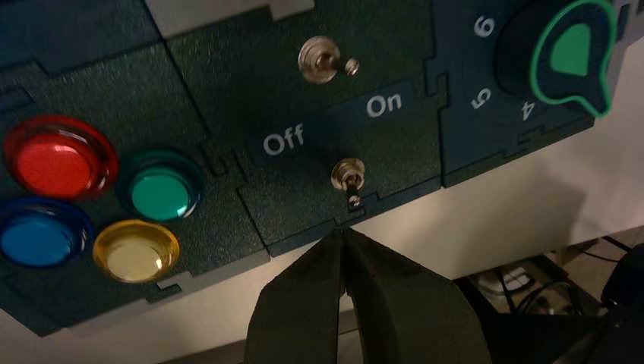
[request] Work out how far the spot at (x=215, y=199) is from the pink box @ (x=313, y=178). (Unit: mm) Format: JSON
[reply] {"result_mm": null}
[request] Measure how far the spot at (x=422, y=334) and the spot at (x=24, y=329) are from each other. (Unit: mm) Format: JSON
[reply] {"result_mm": 309}
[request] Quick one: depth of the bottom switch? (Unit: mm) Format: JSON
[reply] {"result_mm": 150}
